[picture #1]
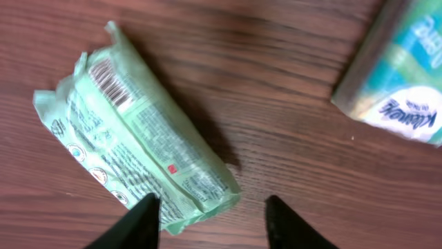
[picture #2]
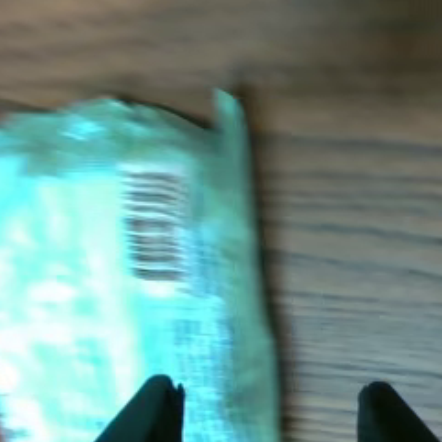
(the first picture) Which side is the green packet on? Left
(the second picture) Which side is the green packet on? Left
